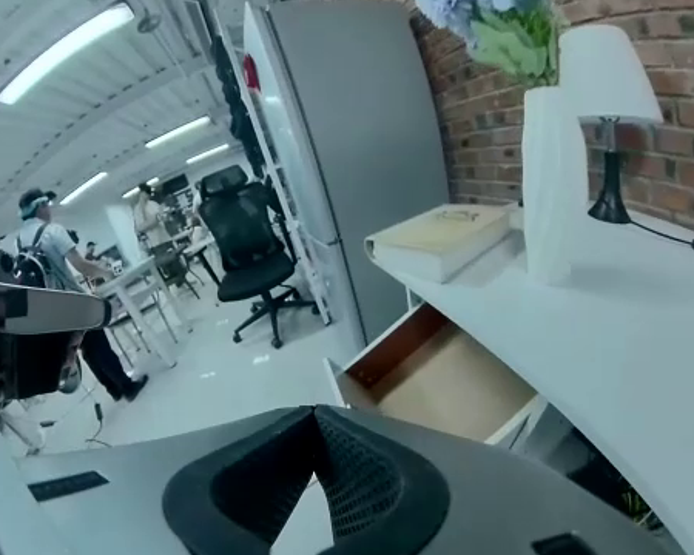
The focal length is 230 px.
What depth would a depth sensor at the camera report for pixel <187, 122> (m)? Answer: 3.06
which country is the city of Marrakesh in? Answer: Morocco
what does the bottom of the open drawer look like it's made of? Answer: It looks like light-coloured wood or a wood-like board.
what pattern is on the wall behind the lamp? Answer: Reddish-brown brick pattern
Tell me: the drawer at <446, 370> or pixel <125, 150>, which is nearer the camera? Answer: drawer at <446, 370>
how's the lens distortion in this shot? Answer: It's strong, with straight edges visibly curving like a wide-angle or fisheye view.
